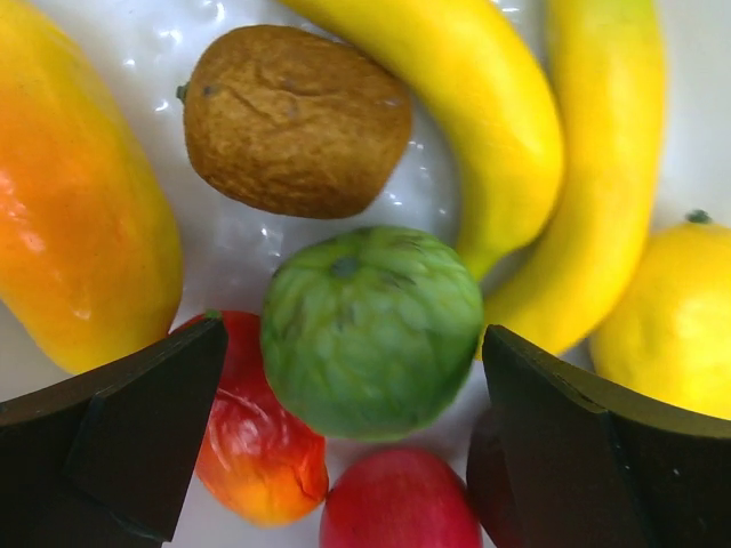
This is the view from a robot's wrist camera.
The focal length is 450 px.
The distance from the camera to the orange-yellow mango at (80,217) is 12.3 cm.
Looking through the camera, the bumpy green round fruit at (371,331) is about 11.8 cm away.
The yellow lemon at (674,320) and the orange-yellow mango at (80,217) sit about 18.9 cm from each other.
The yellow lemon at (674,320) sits 15.1 cm from the camera.
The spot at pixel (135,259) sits 13.4 cm from the camera.
